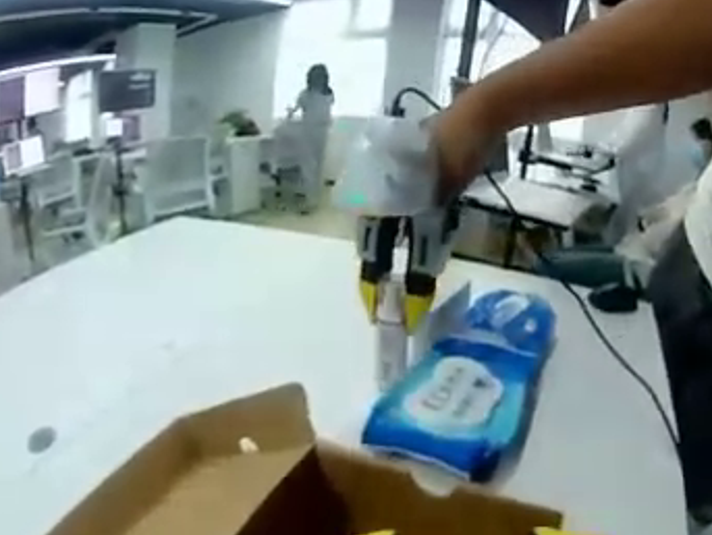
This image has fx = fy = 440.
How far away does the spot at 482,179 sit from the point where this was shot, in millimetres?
977 millimetres
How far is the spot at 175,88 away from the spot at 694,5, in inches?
273.0 inches
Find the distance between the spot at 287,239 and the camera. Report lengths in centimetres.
94.3 centimetres
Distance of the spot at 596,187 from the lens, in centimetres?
177.2 centimetres
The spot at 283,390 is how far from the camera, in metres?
0.276 metres
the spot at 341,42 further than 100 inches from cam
Yes
